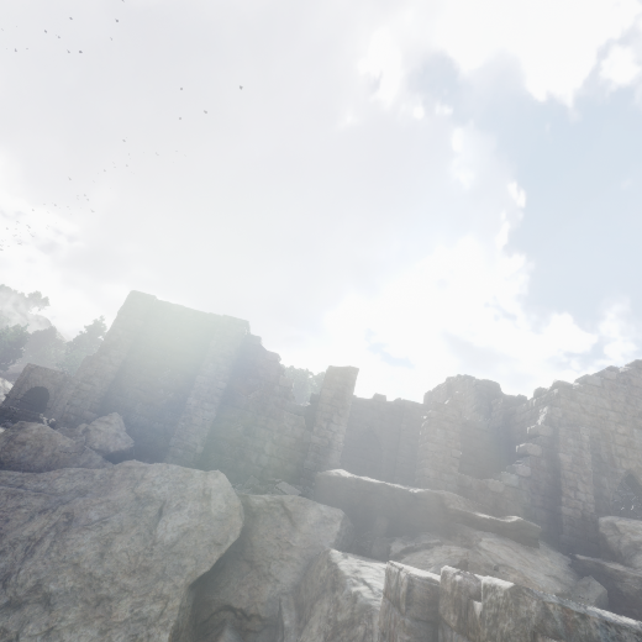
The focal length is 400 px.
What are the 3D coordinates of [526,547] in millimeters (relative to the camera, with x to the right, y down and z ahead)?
(6531, 7245, 13655)

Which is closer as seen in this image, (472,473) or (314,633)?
(314,633)

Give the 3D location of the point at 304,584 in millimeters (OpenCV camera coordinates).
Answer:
(-430, 6085, 9611)

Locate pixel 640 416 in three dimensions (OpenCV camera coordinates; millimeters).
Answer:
(13981, 4182, 18603)

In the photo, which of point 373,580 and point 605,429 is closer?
point 373,580

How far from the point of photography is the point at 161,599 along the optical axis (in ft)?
29.7

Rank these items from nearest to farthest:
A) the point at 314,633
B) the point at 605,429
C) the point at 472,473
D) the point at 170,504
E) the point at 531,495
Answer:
the point at 314,633, the point at 170,504, the point at 531,495, the point at 605,429, the point at 472,473

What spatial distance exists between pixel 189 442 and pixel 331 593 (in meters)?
9.22

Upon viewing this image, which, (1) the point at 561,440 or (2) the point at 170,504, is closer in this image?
(2) the point at 170,504

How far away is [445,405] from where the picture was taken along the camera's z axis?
57.5 feet

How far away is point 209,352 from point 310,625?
444 inches

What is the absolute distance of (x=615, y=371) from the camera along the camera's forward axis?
19.4 m

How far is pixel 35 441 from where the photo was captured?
44.2ft

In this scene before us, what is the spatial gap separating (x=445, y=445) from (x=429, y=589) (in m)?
13.6

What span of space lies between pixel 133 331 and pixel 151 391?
295 cm

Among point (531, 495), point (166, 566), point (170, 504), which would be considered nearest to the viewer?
point (166, 566)

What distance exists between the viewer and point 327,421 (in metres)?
16.8

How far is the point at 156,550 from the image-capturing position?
32.5ft

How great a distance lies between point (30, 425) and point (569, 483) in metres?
20.7

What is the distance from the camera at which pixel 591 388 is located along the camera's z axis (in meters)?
18.9

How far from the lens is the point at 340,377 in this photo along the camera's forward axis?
57.8ft

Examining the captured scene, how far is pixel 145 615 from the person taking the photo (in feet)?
28.7

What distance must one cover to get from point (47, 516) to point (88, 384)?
6896 millimetres
